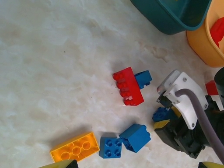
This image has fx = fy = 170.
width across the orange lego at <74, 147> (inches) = 1.3
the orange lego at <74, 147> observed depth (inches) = 9.8
